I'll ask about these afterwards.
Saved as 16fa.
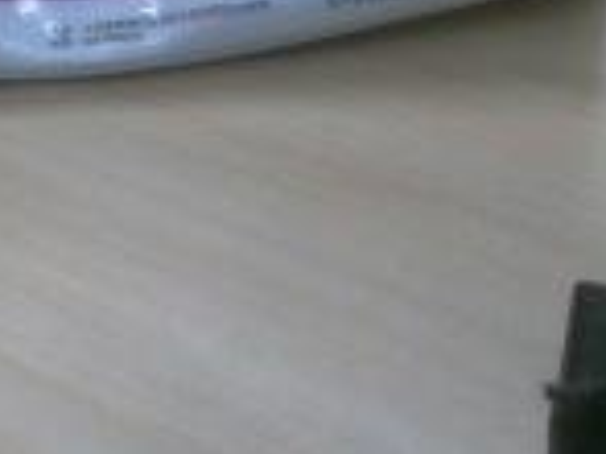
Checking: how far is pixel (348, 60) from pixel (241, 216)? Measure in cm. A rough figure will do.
~4 cm
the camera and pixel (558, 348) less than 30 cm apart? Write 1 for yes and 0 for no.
1
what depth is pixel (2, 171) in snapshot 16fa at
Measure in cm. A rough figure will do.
The camera is 18 cm from pixel (2, 171) in snapshot 16fa.
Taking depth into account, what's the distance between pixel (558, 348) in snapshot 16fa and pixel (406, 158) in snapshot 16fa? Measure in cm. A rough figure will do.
Around 5 cm, point to point.
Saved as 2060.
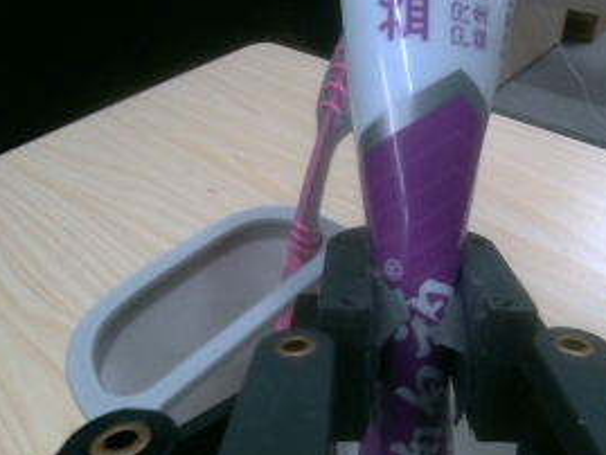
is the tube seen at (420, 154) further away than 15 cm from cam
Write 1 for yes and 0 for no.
0
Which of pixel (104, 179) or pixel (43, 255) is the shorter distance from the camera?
Should be pixel (43, 255).
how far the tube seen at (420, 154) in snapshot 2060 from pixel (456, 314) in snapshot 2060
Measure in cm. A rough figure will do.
Straight line: 3 cm.
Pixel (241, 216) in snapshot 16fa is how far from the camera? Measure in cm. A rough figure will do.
That's 17 cm.
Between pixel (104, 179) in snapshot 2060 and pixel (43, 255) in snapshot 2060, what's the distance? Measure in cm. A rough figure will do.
About 8 cm, straight-line.
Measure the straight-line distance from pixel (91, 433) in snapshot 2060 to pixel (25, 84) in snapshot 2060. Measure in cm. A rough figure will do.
That's roughly 68 cm.
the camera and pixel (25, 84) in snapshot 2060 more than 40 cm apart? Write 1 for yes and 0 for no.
1
